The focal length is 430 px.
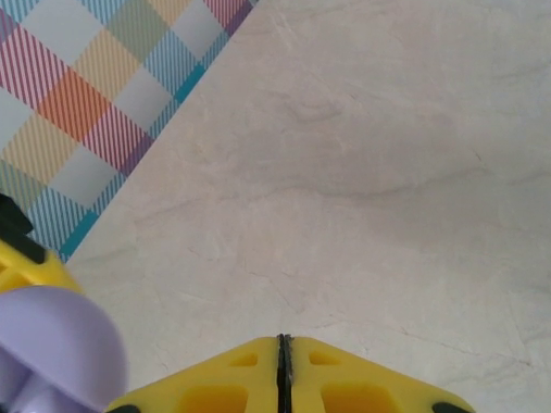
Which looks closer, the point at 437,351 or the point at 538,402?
the point at 538,402

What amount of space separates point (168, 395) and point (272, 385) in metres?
0.016

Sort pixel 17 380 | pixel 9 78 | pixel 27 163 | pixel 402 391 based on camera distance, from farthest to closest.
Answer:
pixel 27 163 > pixel 9 78 > pixel 17 380 > pixel 402 391

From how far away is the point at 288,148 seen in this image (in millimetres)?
575

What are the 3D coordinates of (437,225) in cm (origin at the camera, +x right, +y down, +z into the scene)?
(16.0, 1.9, 42.1)

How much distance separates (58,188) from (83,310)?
2.242 ft

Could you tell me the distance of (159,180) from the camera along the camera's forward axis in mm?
681

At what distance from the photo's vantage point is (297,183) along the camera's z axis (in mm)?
537

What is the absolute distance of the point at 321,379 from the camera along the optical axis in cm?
7.0

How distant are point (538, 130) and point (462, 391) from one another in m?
0.260

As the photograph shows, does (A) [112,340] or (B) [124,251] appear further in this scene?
(B) [124,251]

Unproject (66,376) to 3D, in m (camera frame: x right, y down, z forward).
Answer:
(-0.048, 0.039, 0.098)

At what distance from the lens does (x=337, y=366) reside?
0.245 feet

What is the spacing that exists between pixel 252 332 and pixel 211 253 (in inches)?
5.00

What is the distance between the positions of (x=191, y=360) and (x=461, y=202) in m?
0.337

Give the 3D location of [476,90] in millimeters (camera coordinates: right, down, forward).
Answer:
(226, -130, 474)

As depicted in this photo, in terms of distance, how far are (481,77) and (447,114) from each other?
59mm

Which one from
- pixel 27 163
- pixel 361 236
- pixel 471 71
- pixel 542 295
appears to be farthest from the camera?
pixel 27 163

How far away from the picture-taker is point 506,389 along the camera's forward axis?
330mm

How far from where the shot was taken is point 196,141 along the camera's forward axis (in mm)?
682

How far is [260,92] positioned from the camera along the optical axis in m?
0.663

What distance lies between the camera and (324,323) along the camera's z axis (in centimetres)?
43.1

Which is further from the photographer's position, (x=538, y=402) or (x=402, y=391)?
(x=538, y=402)
